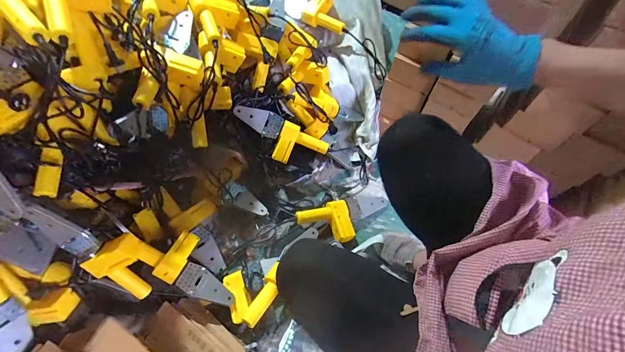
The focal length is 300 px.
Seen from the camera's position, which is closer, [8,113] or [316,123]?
[8,113]

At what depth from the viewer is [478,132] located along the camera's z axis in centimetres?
81.0

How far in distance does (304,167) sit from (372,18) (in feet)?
2.03

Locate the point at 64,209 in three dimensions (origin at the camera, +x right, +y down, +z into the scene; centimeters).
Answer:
(-56.1, 7.5, 68.2)

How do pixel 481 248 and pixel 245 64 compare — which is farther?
pixel 245 64

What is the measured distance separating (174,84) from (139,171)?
0.23 meters

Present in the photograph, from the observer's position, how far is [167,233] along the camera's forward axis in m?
0.76

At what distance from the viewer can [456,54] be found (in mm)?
394

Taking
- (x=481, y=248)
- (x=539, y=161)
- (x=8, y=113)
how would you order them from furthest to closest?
(x=539, y=161)
(x=8, y=113)
(x=481, y=248)

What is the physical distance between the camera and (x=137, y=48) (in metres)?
0.63

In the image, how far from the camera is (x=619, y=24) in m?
0.51

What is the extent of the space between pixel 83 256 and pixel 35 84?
33.6 cm

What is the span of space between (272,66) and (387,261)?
63.8 centimetres

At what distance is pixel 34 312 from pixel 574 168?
1241 millimetres

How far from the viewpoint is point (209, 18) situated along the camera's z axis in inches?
28.61

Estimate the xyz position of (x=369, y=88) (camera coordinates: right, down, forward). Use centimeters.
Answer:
(18.0, -27.7, 94.9)

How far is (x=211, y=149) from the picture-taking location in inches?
31.91

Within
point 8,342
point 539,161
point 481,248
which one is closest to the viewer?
point 481,248

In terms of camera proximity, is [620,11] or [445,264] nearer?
[445,264]

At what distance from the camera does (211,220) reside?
0.82 m

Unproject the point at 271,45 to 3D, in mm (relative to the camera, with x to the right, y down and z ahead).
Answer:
(-115, -370, 858)

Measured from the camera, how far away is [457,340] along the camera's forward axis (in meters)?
0.40

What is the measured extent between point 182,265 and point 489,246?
59.2 cm
